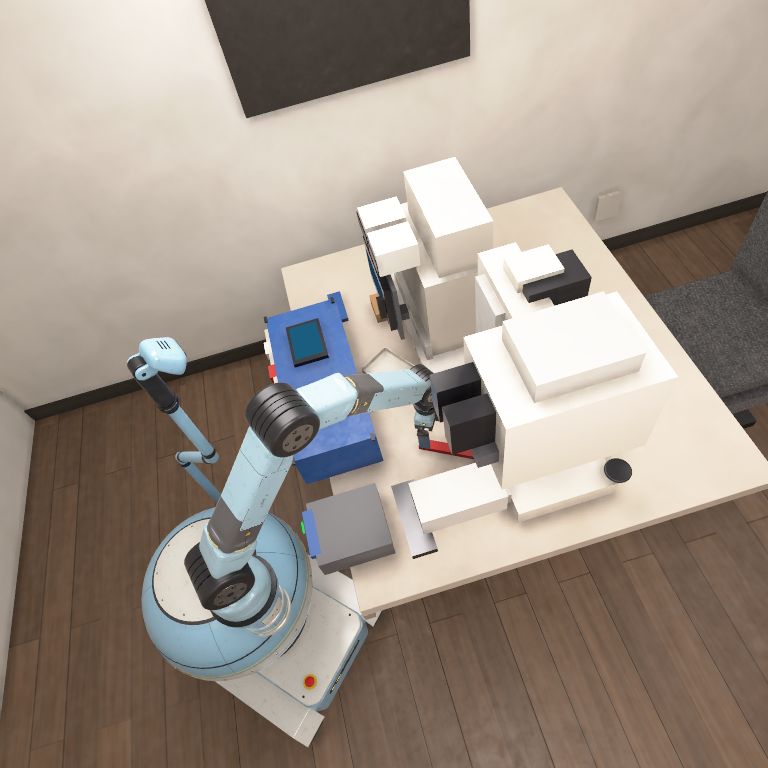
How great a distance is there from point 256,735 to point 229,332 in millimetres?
1774

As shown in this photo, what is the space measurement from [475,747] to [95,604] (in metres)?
1.627

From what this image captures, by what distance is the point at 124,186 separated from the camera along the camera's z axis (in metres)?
2.184

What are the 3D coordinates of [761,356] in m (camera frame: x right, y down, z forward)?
(1.334, -0.097, 2.040)

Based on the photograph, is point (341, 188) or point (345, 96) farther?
point (341, 188)

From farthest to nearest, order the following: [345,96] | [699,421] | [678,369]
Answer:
[345,96] → [678,369] → [699,421]

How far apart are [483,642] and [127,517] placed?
1661 millimetres

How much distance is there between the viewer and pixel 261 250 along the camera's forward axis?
2578mm

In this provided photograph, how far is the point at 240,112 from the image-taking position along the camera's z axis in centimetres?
208.0

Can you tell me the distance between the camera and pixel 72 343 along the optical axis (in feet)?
8.909

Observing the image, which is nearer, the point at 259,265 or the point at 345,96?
the point at 345,96

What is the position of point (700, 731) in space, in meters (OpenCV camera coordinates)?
(1.044, 1.146, 1.904)

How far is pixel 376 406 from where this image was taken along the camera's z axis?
1.289 metres

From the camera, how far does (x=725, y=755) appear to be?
73.20 inches

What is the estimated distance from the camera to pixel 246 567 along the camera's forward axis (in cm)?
137.2

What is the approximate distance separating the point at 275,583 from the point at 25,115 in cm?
171.8

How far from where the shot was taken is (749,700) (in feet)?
6.342

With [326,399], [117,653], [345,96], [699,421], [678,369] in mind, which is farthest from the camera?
[117,653]

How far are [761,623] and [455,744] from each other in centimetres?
116.7

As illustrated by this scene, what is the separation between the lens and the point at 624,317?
1.003 metres

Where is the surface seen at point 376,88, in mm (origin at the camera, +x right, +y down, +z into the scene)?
(-28, -1095, 2139)

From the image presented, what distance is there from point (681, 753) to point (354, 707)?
1.094 m

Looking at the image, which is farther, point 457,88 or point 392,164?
point 392,164
